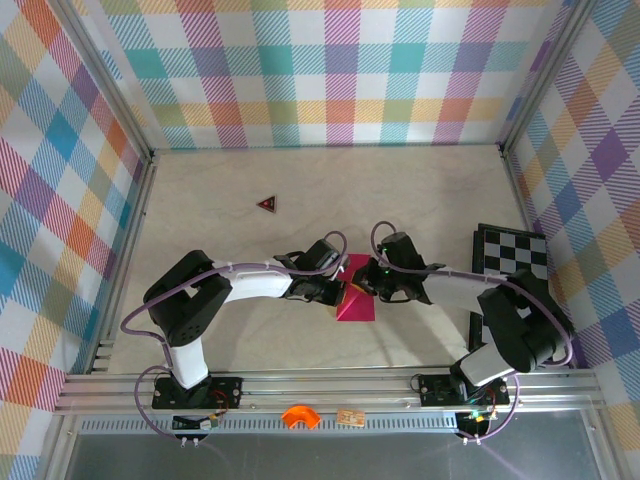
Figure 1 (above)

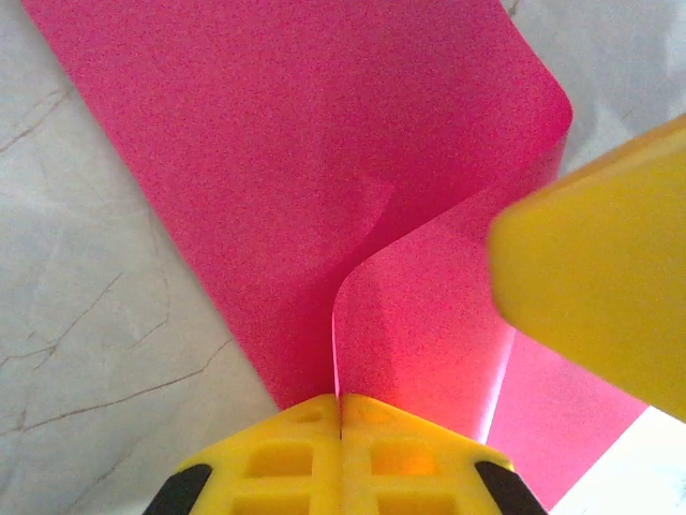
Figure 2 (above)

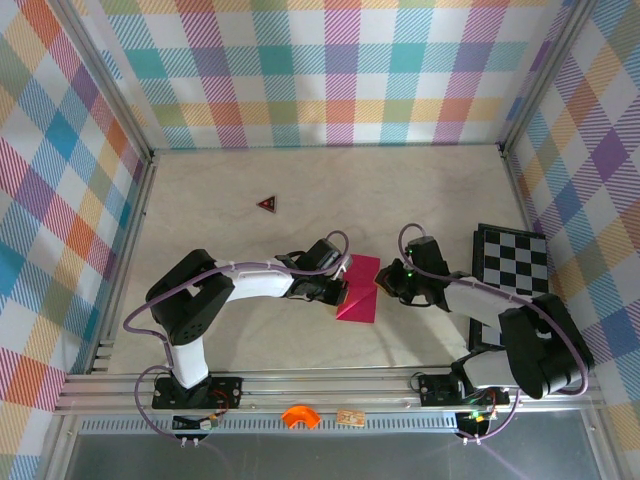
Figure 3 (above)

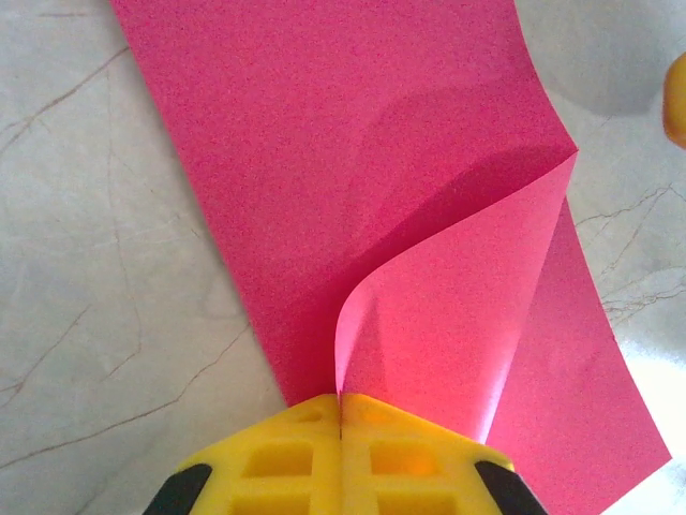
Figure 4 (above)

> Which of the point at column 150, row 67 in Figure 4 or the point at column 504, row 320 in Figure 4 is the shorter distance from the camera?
point at column 150, row 67 in Figure 4
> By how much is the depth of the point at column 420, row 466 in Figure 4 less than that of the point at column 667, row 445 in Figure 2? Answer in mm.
74
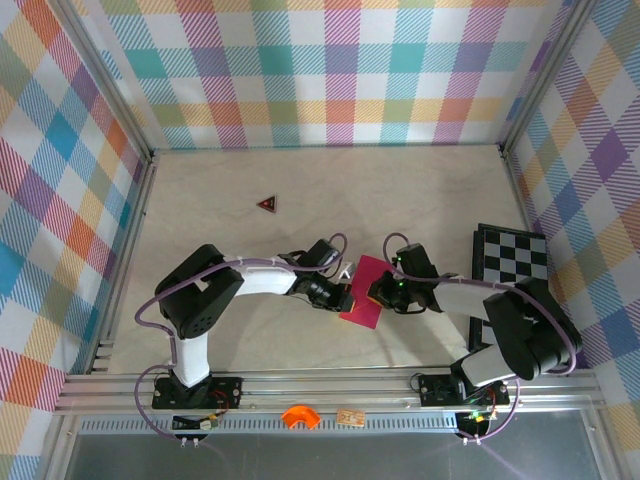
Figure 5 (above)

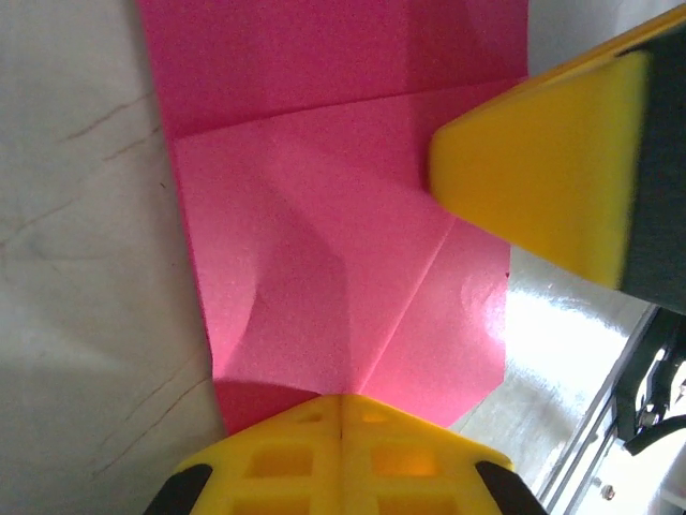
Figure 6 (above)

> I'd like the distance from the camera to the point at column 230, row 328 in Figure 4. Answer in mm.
84
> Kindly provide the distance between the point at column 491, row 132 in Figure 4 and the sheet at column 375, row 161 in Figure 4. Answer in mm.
35
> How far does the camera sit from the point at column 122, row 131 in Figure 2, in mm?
74
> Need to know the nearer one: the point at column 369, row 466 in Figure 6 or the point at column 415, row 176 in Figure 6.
point at column 369, row 466 in Figure 6
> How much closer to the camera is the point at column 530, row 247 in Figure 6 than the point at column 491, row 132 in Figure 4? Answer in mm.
34
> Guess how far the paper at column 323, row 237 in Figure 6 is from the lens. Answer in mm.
79
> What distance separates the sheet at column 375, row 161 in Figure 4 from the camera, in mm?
94
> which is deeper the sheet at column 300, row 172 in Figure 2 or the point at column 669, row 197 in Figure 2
sheet at column 300, row 172 in Figure 2
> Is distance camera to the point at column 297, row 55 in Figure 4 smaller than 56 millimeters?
no
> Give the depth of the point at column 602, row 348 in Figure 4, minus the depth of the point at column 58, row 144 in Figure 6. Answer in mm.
79
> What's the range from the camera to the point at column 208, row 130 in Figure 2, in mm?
79
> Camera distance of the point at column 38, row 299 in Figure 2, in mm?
71
